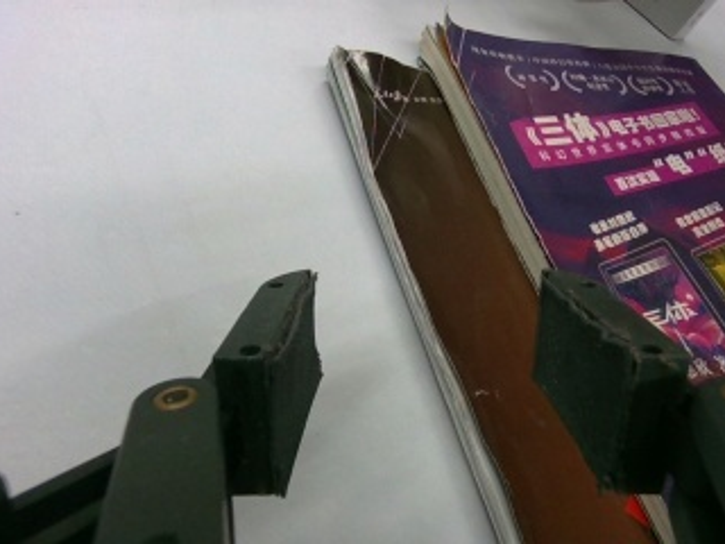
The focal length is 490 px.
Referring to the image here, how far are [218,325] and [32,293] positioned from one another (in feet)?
0.16

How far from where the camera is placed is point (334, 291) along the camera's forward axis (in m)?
0.16

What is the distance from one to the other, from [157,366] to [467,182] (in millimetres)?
127

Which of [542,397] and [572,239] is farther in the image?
[572,239]

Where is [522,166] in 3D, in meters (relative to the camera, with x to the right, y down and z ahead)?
(0.062, -0.041, 0.187)

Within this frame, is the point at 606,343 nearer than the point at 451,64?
Yes

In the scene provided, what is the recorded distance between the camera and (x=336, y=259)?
16.4 cm

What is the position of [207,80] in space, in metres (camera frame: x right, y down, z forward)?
(-0.060, -0.074, 0.192)

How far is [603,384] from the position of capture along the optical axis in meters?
0.07

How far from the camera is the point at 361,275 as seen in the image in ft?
0.54

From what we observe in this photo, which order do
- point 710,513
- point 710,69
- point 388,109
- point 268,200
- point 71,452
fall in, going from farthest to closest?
point 710,69 → point 388,109 → point 268,200 → point 71,452 → point 710,513

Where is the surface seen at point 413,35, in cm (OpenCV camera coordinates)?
(2.6, -11.9, 24.5)

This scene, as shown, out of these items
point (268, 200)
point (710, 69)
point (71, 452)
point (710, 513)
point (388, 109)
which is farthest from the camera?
point (710, 69)

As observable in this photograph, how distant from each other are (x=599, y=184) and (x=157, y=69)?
0.585ft

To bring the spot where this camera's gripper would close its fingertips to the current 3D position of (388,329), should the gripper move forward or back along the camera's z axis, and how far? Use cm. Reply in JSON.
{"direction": "forward", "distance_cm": 4.2}

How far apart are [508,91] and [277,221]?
0.392 ft

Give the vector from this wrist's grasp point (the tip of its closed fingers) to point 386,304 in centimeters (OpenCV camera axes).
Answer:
(-0.7, 0.3, 4.7)

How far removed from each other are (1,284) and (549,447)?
0.517ft

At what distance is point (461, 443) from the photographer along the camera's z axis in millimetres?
140

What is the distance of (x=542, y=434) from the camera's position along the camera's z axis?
143 mm

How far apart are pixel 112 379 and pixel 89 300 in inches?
0.95

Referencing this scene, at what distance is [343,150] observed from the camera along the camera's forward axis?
19.2 centimetres

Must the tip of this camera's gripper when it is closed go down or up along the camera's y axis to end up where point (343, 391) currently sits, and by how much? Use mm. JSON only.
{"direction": "down", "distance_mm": 27}

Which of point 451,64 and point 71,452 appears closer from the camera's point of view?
point 71,452

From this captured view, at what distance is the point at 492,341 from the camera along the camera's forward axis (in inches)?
6.15

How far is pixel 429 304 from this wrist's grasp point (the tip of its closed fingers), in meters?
0.04

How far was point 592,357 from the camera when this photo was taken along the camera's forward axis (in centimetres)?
7.8
